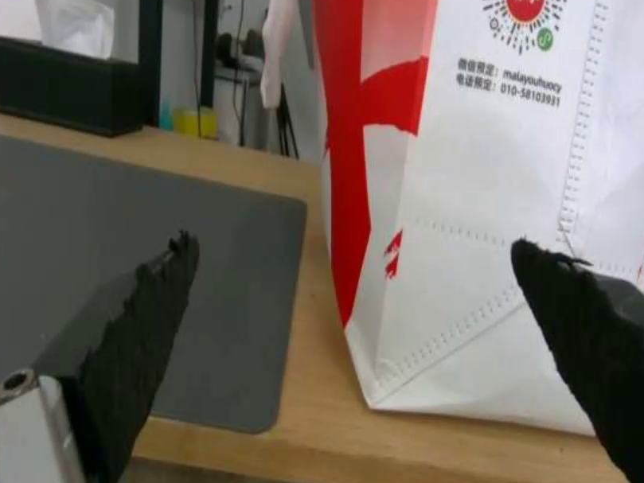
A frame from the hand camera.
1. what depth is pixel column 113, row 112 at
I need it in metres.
Looks like 0.677 metres.
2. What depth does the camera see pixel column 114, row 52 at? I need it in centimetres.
Roughly 90.4 centimetres.
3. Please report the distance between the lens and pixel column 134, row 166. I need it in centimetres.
Pixel column 134, row 166 sits about 56.0 centimetres away.
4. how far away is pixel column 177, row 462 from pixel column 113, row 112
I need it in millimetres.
The distance is about 592 millimetres.
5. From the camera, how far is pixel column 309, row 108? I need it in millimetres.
Roughly 2904 millimetres.
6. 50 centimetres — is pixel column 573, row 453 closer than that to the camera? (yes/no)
yes
